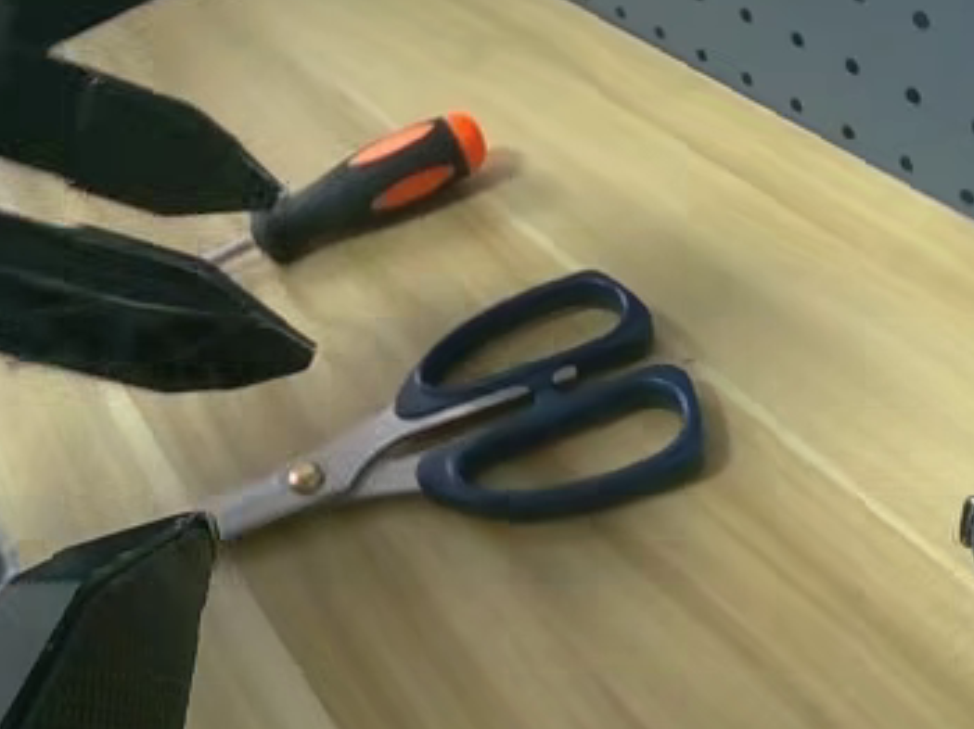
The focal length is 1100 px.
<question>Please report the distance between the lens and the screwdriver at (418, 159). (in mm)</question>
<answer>That's 373 millimeters.</answer>
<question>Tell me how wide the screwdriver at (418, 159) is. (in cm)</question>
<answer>Best guess: 2.4 centimeters.</answer>
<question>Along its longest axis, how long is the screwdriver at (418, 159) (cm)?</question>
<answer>Probably 8.7 centimeters.</answer>
